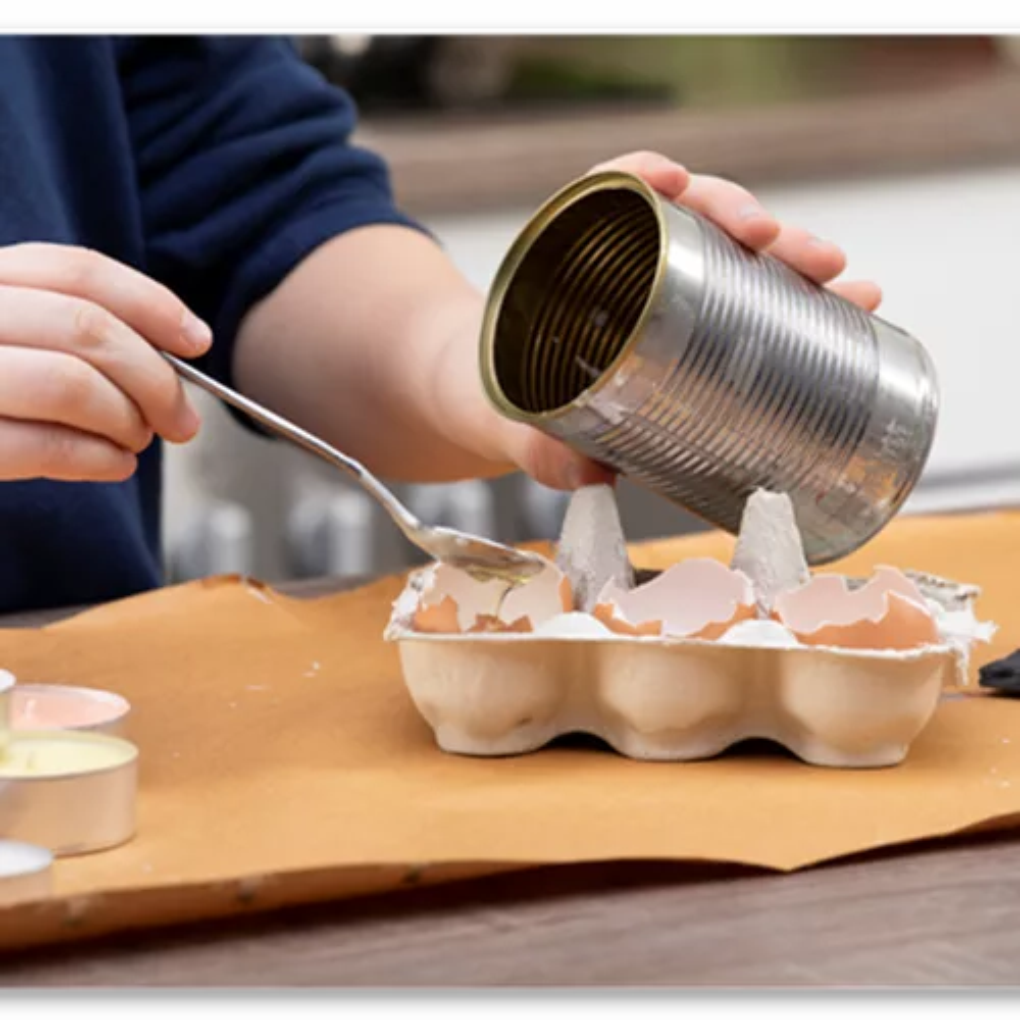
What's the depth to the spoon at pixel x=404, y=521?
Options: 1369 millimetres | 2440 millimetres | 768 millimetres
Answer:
768 millimetres
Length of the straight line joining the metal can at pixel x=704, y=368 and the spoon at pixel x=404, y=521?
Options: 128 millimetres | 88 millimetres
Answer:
88 millimetres
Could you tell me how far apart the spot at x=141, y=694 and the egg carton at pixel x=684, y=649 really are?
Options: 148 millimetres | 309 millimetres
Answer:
148 millimetres
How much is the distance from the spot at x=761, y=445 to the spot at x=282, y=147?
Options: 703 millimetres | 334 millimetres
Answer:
334 millimetres
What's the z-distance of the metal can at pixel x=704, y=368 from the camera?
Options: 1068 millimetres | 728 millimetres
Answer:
728 millimetres
